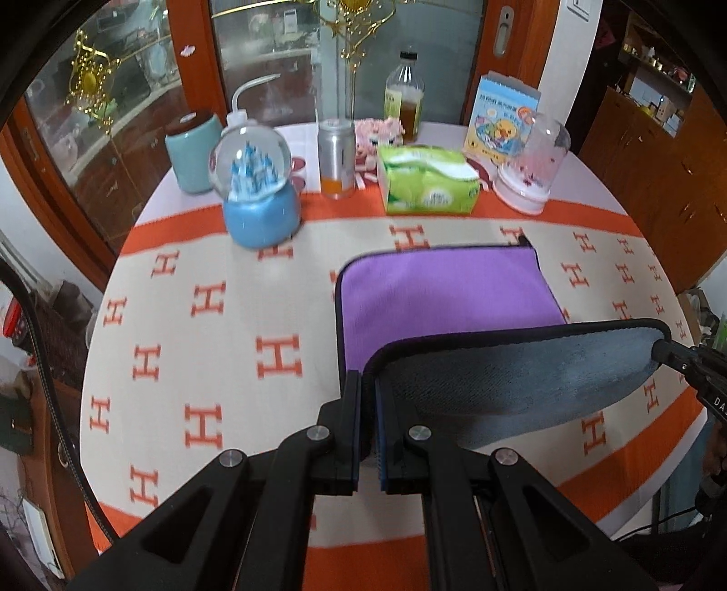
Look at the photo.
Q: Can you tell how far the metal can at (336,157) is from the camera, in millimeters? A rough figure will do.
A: In this image, the depth of the metal can at (336,157) is roughly 341 mm.
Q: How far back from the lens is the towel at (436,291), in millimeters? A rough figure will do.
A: In camera coordinates, the towel at (436,291) has a depth of 309 mm.
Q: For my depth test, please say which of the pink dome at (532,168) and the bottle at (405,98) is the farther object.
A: Of the pair the pink dome at (532,168) and the bottle at (405,98), the one farther out is the bottle.
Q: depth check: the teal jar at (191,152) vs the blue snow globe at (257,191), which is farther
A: Between the teal jar at (191,152) and the blue snow globe at (257,191), the object deeper in the scene is the teal jar.
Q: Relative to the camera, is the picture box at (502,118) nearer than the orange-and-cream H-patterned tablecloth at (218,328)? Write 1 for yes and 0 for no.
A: 0
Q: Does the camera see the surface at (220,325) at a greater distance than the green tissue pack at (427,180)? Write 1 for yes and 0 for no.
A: 0
